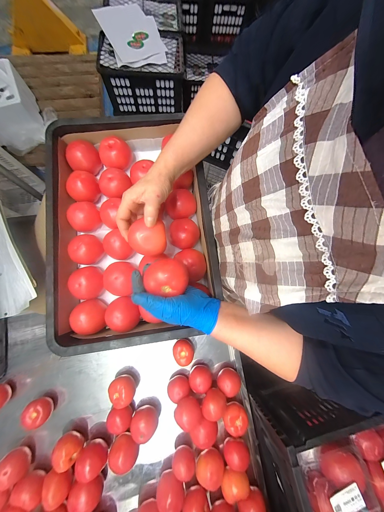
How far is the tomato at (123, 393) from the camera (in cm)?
50.9
